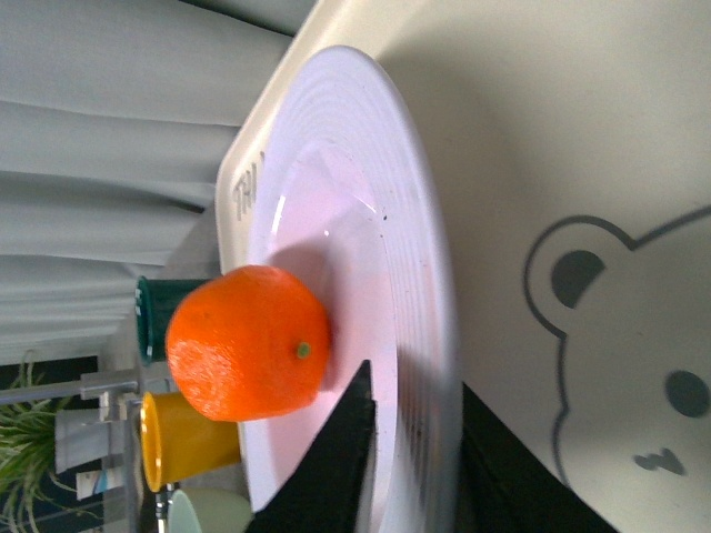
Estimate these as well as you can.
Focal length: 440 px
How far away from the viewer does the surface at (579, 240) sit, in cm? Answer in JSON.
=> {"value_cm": 12.2}
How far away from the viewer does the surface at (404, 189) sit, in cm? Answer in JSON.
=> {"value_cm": 8.4}
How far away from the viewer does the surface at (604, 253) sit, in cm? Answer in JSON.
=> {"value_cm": 11.6}
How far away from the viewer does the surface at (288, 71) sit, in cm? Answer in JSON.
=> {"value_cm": 25.4}
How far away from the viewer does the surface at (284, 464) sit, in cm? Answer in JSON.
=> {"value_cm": 21.6}
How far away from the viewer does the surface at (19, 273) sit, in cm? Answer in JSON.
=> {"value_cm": 57.5}
